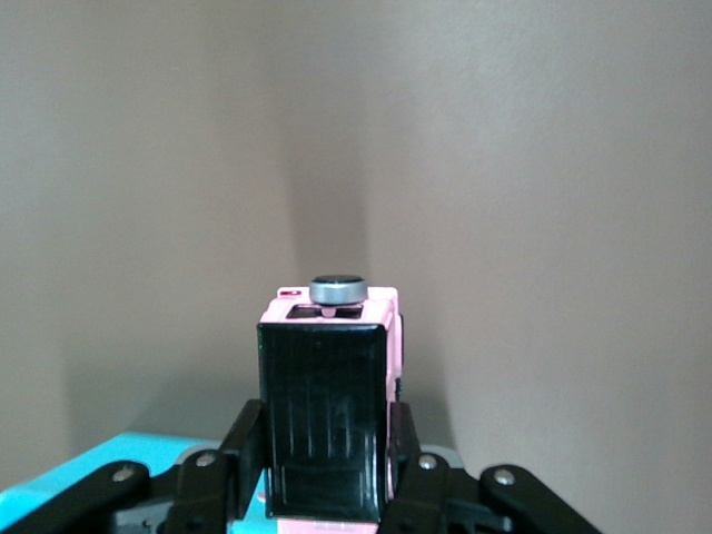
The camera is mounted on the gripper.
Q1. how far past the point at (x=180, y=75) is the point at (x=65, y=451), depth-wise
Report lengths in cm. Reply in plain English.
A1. In this image, the point at (x=65, y=451) is behind the point at (x=180, y=75) by roughly 5.7 centimeters.

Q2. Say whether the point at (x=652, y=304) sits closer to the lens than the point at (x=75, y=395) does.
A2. Yes.

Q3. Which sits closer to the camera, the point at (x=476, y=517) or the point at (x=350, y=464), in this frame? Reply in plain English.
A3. Weighing the point at (x=476, y=517) against the point at (x=350, y=464) for camera distance, the nearer is the point at (x=476, y=517).

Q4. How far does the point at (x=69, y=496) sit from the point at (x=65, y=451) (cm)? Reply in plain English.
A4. distance from the point at (x=65, y=451) to the point at (x=69, y=496) is roughly 35.9 centimeters

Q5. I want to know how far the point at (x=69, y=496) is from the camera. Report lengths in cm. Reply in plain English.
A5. From the look of it, the point at (x=69, y=496) is 10.1 centimeters from the camera.

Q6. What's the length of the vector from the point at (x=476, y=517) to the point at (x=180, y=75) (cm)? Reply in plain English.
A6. The segment joining the point at (x=476, y=517) and the point at (x=180, y=75) has a length of 34.5 centimeters.

